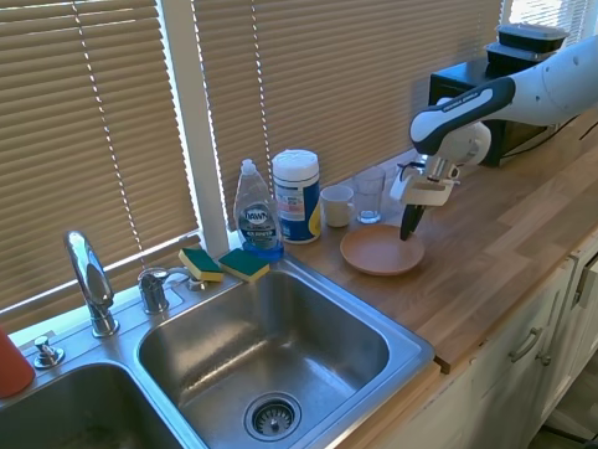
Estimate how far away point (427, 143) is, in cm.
99.8
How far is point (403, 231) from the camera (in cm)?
120.8
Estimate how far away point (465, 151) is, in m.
1.029
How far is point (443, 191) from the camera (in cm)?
122.2
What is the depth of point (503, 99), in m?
0.868
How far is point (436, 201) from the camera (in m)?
1.216
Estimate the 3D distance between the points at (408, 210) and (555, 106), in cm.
43.8
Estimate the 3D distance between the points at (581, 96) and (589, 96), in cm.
1.3
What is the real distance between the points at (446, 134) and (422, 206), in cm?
26.4
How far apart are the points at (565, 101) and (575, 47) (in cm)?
8.4
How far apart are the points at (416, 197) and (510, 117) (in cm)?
32.1
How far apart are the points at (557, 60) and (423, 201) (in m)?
0.455
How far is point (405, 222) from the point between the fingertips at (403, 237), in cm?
4.2
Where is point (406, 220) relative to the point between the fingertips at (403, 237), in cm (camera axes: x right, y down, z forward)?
0.3, -4.3, -2.4
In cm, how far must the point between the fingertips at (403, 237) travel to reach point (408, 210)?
7.6
